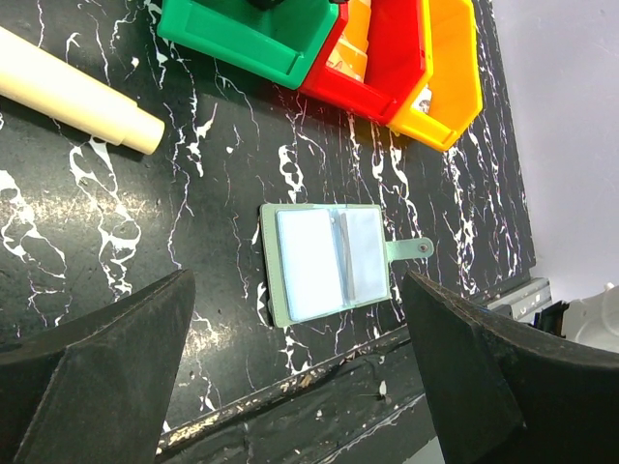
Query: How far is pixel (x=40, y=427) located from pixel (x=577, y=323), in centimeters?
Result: About 49 centimetres.
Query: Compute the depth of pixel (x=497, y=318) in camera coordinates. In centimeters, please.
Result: About 10 centimetres.
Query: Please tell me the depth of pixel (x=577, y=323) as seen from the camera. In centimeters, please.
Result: About 41 centimetres.
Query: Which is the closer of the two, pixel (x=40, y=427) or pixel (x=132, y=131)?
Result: Pixel (x=40, y=427).
